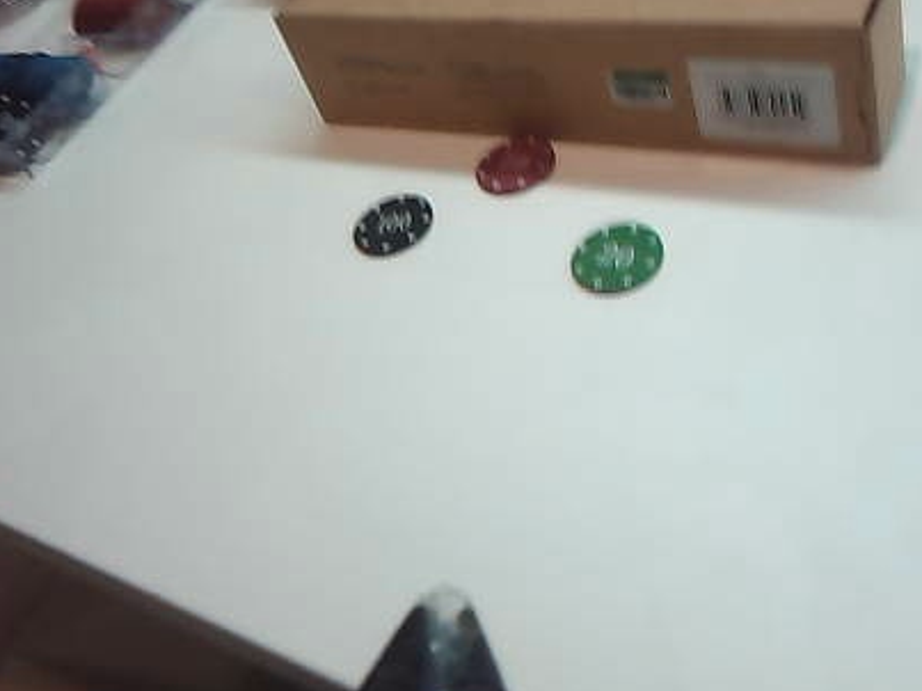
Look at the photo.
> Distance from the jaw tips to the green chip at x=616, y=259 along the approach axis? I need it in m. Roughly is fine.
About 0.29 meters, forward only.
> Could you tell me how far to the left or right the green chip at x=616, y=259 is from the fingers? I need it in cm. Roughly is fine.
Approximately 3 centimeters right.
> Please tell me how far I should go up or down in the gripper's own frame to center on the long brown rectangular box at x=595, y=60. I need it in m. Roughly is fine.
Shift 0.10 meters down.
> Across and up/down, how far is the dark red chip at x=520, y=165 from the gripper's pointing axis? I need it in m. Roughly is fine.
It's 0.01 meters left and 0.16 meters down.
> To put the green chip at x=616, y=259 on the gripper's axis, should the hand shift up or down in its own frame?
Shift down.
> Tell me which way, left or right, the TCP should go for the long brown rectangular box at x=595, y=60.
Easy: right.
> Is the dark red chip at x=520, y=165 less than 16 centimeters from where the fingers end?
no
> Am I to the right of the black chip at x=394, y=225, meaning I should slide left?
yes
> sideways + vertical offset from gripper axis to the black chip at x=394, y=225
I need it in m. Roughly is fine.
Go 0.07 meters left and 0.18 meters down.
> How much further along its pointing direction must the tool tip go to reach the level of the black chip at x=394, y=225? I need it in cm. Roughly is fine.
I'd say 34 centimeters.
